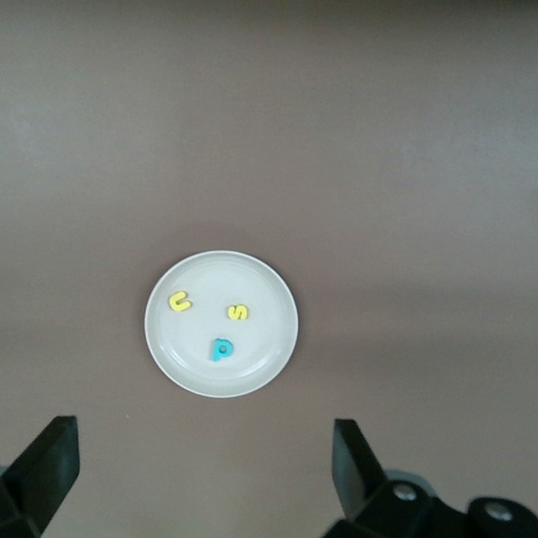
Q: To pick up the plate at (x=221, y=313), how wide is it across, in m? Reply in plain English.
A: I'd put it at 0.20 m.
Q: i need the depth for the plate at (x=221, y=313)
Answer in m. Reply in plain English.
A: Maybe 0.58 m.
